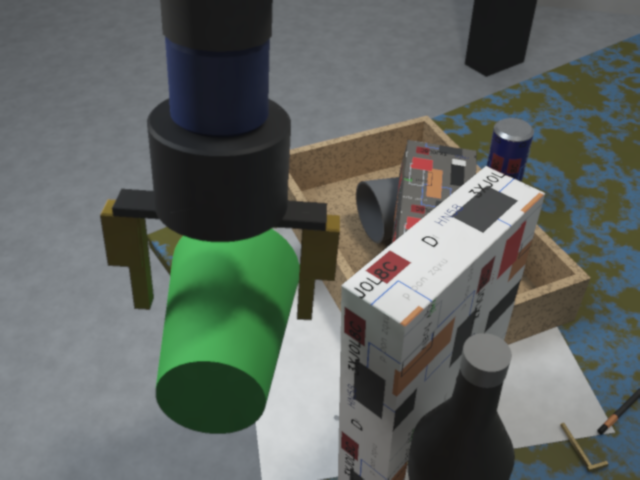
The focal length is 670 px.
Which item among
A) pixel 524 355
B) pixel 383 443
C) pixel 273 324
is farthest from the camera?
pixel 524 355

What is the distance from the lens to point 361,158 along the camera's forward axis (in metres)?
1.02

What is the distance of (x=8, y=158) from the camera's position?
2529 millimetres

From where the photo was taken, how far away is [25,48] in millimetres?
3182

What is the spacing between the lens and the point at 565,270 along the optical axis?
801 mm

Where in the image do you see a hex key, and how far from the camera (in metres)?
[581,452], 0.693 metres

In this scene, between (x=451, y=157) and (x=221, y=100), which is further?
(x=451, y=157)

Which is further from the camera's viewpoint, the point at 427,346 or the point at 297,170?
the point at 297,170

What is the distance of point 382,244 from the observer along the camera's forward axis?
92.9cm

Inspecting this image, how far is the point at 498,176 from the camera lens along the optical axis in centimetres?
55.2

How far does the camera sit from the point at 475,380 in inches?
16.56

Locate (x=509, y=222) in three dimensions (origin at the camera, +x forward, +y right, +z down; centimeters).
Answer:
(50.9, 14.4, -1.3)

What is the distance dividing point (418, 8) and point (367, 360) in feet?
10.77

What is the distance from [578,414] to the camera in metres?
0.73

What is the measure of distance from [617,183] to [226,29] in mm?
900

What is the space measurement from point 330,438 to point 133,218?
43.2cm

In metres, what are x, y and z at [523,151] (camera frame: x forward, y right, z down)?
(0.903, 0.274, -0.119)

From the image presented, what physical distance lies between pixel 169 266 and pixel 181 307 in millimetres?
535
